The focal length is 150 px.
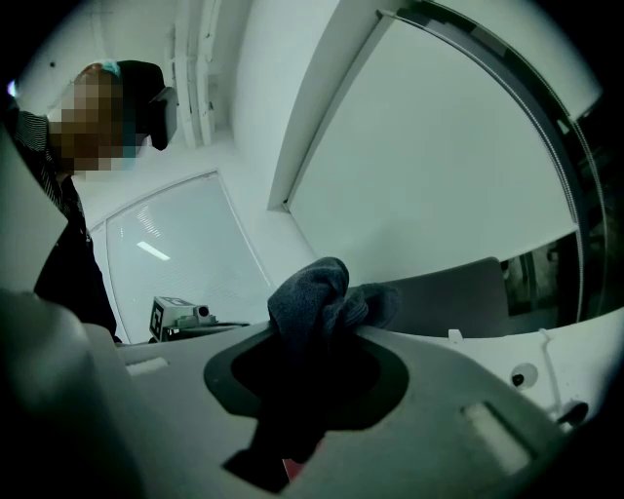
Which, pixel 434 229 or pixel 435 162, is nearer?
pixel 435 162

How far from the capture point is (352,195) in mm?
628

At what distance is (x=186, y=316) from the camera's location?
191 millimetres

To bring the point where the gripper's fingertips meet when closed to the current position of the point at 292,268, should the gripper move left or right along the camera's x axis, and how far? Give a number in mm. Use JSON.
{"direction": "left", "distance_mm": 127}

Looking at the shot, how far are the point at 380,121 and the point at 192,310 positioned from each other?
2.369 feet

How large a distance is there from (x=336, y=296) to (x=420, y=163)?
504 millimetres

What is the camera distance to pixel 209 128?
3.342 ft

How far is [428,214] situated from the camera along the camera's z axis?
404mm

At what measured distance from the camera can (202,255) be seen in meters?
0.918

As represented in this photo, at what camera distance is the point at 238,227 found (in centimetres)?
106.3

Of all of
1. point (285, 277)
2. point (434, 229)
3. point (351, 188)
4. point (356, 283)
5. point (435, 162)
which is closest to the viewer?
point (435, 162)

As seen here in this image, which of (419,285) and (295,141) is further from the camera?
(295,141)

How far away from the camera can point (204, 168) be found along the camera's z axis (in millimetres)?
1096

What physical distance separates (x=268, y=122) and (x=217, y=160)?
853mm

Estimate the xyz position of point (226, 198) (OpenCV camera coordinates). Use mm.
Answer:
(-700, -405, 1095)

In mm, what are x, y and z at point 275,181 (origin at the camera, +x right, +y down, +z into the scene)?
(-226, -413, 874)

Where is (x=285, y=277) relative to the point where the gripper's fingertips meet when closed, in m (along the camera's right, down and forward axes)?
(-0.181, 0.166, 0.937)

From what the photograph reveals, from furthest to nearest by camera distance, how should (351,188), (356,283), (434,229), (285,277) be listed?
(285,277) → (356,283) → (351,188) → (434,229)

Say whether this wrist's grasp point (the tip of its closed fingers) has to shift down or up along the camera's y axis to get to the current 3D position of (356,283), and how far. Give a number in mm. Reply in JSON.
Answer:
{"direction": "down", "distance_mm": 164}

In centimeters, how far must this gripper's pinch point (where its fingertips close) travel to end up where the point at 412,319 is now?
47.8

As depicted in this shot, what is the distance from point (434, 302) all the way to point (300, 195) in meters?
0.913

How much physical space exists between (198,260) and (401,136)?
50.93 inches

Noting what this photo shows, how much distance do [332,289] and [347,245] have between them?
2.328 feet

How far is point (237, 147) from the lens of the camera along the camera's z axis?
1241mm

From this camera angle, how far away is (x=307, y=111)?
50.6cm

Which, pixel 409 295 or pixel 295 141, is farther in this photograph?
pixel 295 141

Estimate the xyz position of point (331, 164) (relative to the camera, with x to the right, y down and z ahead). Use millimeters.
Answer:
(99, -393, 642)
